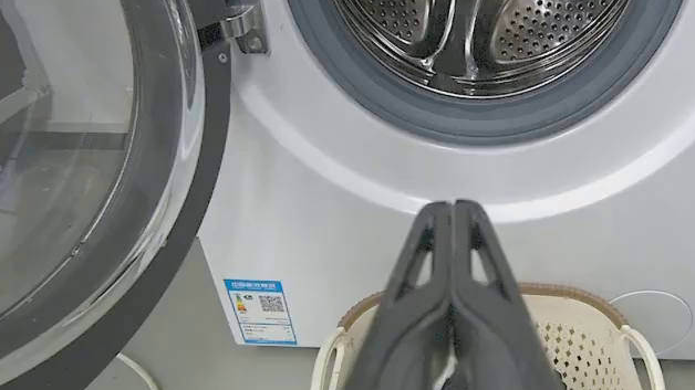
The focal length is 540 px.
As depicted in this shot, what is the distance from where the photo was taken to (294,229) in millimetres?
599

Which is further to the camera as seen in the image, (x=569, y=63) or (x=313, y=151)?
(x=313, y=151)

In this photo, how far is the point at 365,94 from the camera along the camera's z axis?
514 millimetres

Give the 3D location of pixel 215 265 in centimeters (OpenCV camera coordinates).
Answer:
(-14.6, 8.1, 65.6)

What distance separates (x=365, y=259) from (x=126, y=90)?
0.305m

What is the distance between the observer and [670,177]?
460mm

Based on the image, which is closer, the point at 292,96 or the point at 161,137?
the point at 161,137

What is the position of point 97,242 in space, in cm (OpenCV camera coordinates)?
(-16.0, 3.1, 39.1)

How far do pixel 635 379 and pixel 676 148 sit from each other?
0.220 meters

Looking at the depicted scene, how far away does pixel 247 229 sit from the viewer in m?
0.614

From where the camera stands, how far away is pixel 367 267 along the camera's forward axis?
0.607 metres

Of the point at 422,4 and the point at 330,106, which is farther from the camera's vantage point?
the point at 422,4

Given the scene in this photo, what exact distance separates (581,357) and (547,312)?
68mm

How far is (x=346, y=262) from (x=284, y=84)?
0.204 m

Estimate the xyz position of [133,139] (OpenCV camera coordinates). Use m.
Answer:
(-0.140, -0.037, 0.394)

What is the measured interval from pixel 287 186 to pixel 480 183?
195 mm

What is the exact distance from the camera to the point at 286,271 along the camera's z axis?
637 millimetres

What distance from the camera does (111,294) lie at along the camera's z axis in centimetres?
33.7

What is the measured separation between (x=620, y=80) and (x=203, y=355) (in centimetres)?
62.1

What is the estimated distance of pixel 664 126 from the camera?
451 mm

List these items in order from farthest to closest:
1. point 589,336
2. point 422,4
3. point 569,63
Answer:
point 422,4, point 589,336, point 569,63

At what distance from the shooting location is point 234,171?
575 mm

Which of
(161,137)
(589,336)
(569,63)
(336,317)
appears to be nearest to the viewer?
(161,137)
